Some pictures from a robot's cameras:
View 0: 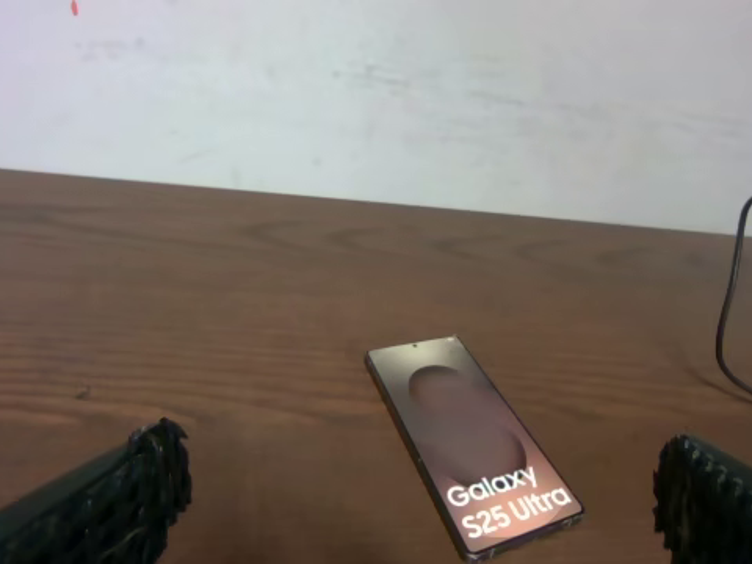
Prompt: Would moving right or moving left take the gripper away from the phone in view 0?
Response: left

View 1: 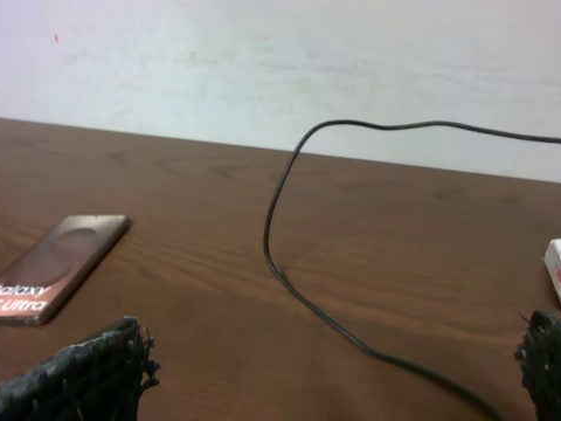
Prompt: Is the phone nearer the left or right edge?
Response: left

